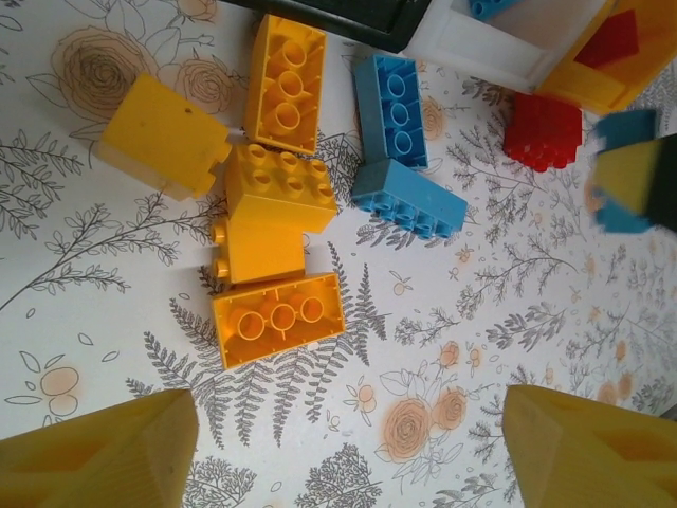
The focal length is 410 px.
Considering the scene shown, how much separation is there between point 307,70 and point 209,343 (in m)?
0.143

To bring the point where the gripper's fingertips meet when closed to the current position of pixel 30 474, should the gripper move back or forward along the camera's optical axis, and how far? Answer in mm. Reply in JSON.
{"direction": "back", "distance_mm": 34}

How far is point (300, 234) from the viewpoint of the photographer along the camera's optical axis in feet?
0.677

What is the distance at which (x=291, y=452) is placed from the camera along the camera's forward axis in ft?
0.724

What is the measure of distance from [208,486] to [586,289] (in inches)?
14.08

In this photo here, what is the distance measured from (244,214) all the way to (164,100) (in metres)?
0.056

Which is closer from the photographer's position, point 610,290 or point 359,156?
point 359,156

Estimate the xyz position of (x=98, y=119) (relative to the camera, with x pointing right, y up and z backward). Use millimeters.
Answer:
(-103, 58, -174)

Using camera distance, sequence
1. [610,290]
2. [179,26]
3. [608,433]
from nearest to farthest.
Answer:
[608,433]
[179,26]
[610,290]

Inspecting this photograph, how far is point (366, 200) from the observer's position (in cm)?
23.2

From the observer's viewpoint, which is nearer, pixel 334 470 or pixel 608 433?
pixel 608 433

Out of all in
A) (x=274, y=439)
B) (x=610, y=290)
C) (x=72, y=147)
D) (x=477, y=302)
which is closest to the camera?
(x=72, y=147)

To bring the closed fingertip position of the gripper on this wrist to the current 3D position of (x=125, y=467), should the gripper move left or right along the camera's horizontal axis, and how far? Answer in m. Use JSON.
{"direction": "left", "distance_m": 0.037}

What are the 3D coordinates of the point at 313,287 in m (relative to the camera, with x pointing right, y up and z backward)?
(-0.014, -0.016, -0.207)

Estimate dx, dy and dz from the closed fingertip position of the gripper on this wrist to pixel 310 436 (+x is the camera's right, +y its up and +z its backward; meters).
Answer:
(-0.019, -0.066, -0.133)

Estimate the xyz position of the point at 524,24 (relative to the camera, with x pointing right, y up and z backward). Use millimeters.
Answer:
(129, 163, -289)

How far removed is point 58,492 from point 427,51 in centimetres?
24.4

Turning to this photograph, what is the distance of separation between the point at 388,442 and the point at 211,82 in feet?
0.751

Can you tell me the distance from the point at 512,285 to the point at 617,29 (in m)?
0.214

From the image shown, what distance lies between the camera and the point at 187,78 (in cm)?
19.3

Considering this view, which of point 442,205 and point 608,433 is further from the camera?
point 442,205

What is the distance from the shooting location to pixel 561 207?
1.190 ft

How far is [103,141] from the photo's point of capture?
0.147m

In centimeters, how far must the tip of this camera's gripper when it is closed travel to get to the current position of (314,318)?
11.3

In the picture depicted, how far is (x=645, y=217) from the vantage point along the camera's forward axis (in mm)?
190

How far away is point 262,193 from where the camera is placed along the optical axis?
7.05 inches

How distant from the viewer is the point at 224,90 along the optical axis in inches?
7.98
